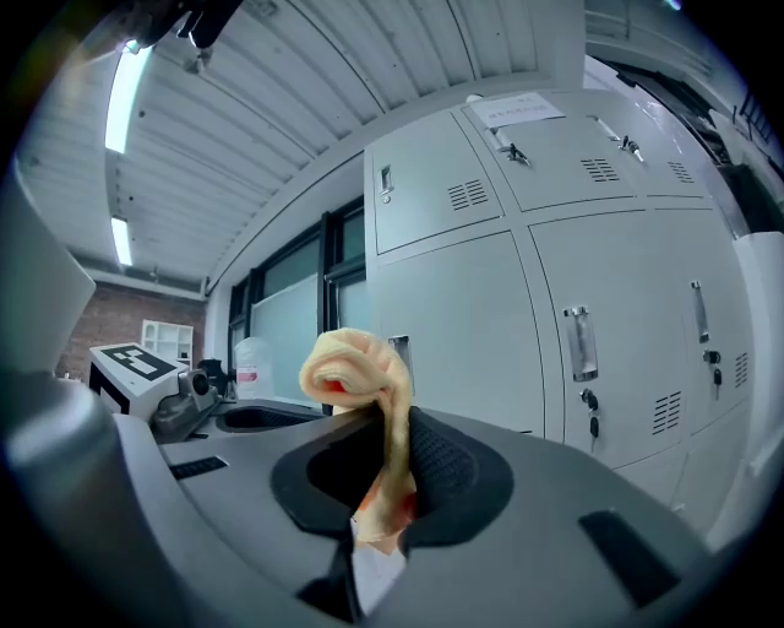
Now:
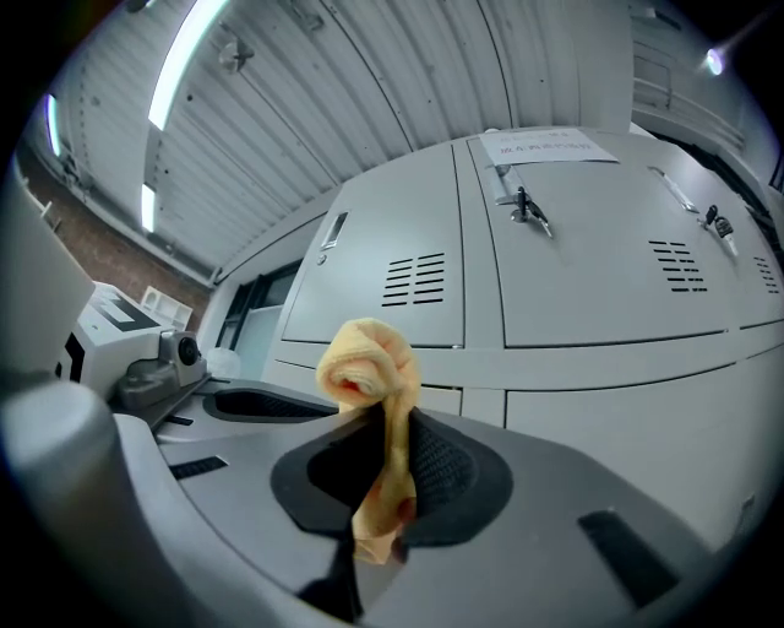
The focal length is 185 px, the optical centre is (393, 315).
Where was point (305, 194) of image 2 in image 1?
[283, 175]
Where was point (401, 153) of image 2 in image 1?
[373, 116]
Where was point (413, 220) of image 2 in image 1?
[451, 165]
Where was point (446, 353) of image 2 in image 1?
[499, 220]
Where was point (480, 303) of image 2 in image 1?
[506, 198]
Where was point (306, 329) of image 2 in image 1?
[402, 239]
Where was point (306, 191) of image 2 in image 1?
[284, 172]
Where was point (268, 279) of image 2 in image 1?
[261, 270]
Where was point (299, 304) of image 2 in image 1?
[384, 230]
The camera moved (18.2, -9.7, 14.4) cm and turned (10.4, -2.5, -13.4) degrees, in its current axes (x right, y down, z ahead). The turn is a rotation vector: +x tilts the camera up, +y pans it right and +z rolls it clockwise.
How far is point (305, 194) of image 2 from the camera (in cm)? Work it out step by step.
In image 1: (283, 175)
Lens distortion: too large to triangulate
Depth ~ 159.5 cm
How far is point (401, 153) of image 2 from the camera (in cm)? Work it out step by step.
In image 1: (373, 116)
Lens distortion: too large to triangulate
Depth ~ 119.7 cm
